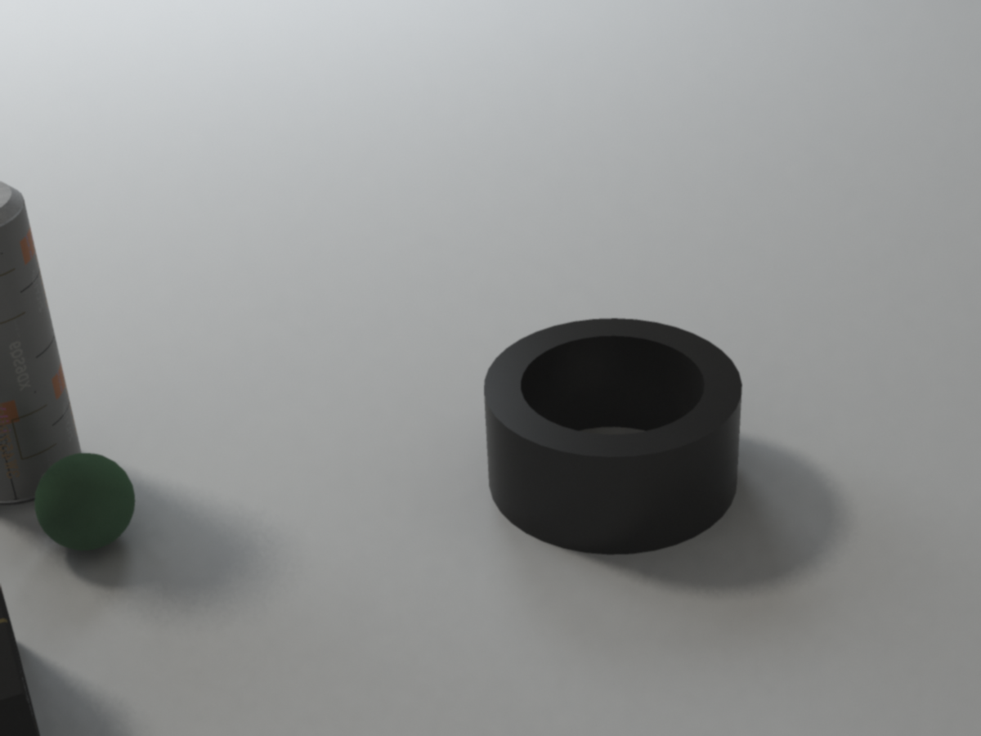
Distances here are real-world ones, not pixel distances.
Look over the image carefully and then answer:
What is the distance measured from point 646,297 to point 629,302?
1.0 centimetres

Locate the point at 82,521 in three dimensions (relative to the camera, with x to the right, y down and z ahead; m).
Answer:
(-0.162, 0.061, 0.601)

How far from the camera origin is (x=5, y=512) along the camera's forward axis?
649 mm

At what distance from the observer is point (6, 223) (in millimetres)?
594

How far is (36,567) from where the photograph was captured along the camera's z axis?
0.616 meters

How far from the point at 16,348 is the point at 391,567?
177mm

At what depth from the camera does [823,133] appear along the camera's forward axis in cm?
95.2

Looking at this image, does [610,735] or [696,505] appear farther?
[696,505]

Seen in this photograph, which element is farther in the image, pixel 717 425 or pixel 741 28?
pixel 741 28

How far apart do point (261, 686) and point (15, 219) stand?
20.9cm

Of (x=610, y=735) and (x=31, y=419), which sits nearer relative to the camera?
(x=610, y=735)

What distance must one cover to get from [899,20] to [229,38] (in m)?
0.504

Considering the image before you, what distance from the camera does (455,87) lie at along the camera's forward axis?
104.7 cm

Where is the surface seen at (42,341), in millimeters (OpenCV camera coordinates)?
(-186, -11, 627)

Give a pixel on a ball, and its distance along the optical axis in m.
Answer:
[84,501], 0.600 m

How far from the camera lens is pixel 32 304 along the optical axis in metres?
0.617

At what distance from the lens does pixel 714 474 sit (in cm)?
60.6

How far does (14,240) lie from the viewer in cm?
60.0
